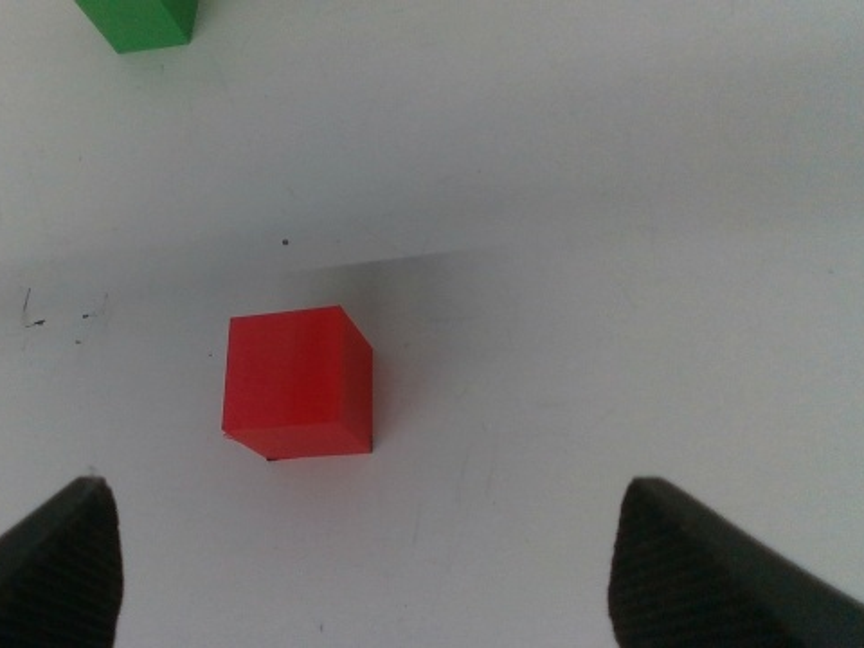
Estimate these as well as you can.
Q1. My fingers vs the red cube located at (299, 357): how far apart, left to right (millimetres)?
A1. left 16 millimetres

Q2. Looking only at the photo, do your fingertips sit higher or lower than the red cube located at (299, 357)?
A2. lower

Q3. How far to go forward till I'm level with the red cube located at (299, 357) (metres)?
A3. 0.189 metres

